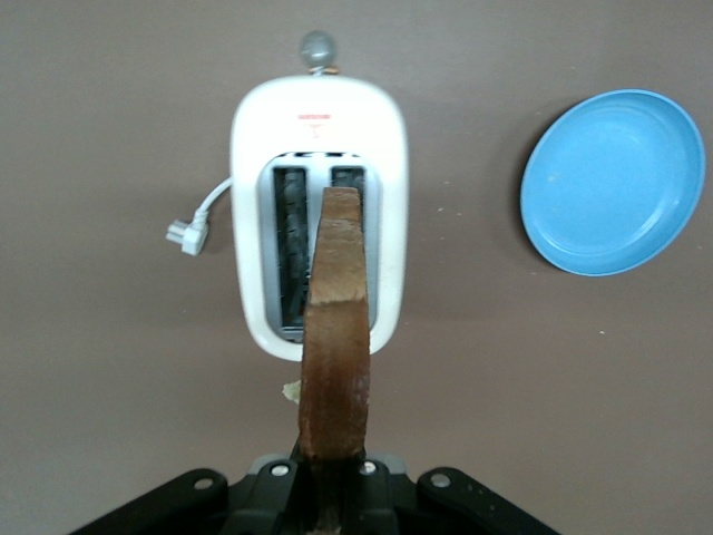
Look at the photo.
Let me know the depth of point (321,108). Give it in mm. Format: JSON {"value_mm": 290}
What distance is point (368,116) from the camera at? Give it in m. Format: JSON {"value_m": 0.295}
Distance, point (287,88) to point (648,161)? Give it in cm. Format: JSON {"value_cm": 40.3}
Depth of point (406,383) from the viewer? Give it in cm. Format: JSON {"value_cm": 55.6}
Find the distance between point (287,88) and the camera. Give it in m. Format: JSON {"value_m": 0.287}
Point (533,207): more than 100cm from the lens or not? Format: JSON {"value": false}
